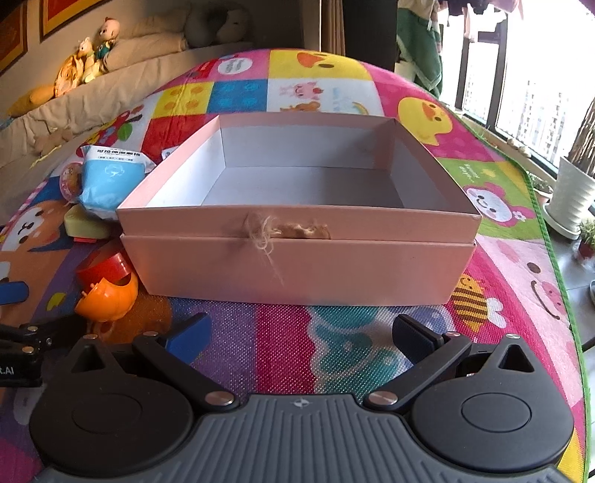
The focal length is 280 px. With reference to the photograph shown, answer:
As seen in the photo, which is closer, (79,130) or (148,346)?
(148,346)

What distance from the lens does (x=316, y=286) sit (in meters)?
0.151

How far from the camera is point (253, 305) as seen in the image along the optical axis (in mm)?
166

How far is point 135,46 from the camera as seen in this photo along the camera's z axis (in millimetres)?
855

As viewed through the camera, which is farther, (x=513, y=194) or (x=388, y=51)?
(x=388, y=51)

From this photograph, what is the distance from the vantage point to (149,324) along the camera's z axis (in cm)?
15.1

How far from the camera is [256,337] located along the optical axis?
0.149 meters

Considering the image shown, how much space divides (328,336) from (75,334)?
0.539 feet

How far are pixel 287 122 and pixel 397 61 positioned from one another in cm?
132.1

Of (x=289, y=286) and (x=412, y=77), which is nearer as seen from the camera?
(x=289, y=286)

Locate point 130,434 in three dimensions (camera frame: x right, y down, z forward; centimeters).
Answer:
(-3.4, 3.6, 3.8)

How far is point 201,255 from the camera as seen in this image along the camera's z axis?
139mm

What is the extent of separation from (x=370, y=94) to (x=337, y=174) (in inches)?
10.19

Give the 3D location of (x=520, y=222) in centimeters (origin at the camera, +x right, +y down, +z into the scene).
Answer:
(28.8, -3.9, 27.9)

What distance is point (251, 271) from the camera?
0.145 metres

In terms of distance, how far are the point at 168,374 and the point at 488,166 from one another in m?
0.509

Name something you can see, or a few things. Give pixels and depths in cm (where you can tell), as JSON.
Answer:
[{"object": "white plant pot", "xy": [569, 193]}, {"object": "blue tissue pack", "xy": [108, 182], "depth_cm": 18.4}, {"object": "empty pink box", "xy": [298, 256], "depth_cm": 13.6}]

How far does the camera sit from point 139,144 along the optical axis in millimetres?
358
